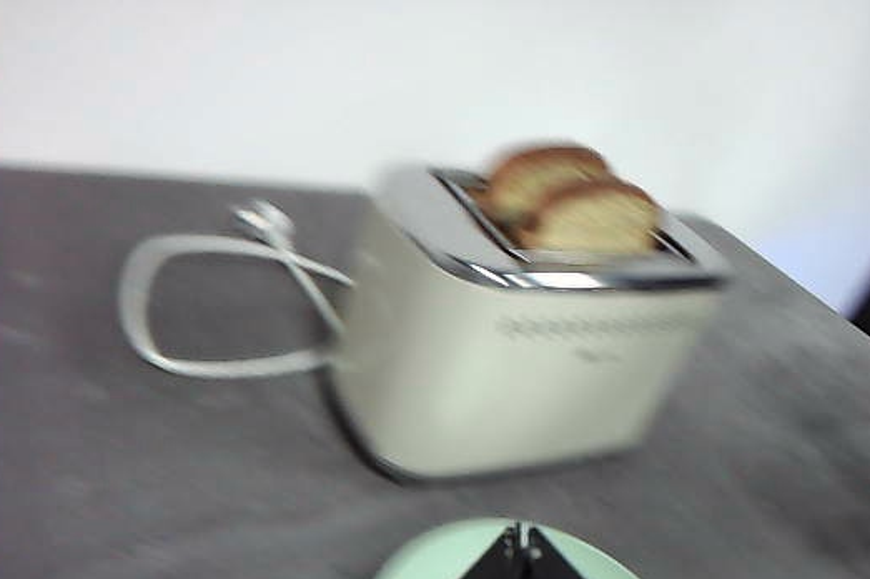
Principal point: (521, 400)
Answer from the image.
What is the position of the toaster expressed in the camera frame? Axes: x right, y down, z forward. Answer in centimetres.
(-1.5, -2.6, 45.4)

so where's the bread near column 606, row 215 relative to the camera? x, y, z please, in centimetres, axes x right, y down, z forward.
(5.3, -11.4, 46.7)

